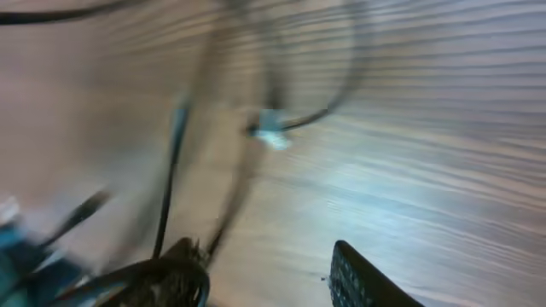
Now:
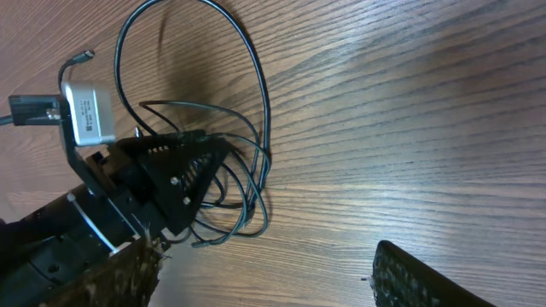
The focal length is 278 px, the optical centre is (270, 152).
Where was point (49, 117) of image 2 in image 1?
moved
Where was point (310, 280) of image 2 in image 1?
[462, 271]
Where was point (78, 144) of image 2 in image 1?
moved
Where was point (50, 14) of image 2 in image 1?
out of view
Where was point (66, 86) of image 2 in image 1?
moved
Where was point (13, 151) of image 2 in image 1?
out of view
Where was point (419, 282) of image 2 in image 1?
on the gripper
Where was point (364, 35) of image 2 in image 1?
out of view
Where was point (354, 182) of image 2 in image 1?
out of view
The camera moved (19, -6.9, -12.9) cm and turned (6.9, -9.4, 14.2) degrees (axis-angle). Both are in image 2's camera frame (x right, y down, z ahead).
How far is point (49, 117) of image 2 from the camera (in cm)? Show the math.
In image 1: it moved, so can't triangulate
Depth: about 17.0 cm
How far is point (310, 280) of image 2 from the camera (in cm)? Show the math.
In image 1: (462, 271)
Lens distortion: small
Corrected for the turn = (462, 271) rotated by (-6.9, 9.4, -14.2) degrees = (588, 266)
Disparity in x = 588 - 310 = 278 px
Pixels from centre = 588 - 270 = 318 px
Depth = (focal length * move right - pixels from centre * move ahead) / disparity = (278 * 19 - 318 * (-12.9)) / 278 = (5282 - (-4102.2)) / 278 = 9384.2 / 278 = 33.8 cm
